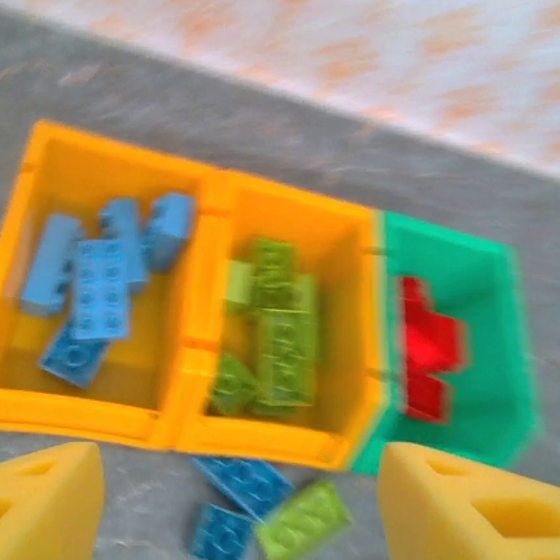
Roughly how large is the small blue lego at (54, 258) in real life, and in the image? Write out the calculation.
Actual span ~ 6.8 cm
Endpoints: (37, 314), (68, 217)
Apparent span = sqrt((68 - 37)**2 + (314 - 217)**2) = 102 px
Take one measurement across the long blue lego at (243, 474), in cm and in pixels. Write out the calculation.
Actual span ~ 3.0 cm
Endpoints: (225, 494), (257, 460)
Apparent span = sqrt((257 - 225)**2 + (494 - 460)**2) = 47 px
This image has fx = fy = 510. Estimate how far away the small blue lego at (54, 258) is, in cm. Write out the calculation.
Depth = focal length * actual span / apparent span = 510 * 6.8 / 102 = 34.0 cm
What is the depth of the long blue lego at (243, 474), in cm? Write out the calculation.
Depth = focal length * actual span / apparent span = 510 * 3.0 / 47 = 32.6 cm
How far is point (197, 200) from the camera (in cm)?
33.6
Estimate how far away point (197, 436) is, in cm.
31.0
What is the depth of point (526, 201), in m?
0.555
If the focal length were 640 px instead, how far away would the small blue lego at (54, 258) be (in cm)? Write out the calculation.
Depth = focal length * actual span / apparent span = 640 * 6.8 / 102 = 42.7 cm
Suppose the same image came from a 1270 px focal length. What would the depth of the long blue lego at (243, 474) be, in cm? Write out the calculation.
Depth = focal length * actual span / apparent span = 1270 * 3.0 / 47 = 81.1 cm
